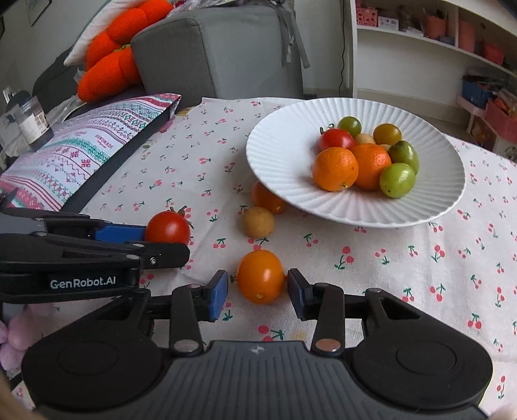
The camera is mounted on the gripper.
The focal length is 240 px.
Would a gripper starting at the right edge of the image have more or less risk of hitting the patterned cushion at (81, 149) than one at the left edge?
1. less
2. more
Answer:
1
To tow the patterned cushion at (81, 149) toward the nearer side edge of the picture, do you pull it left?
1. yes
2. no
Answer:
1
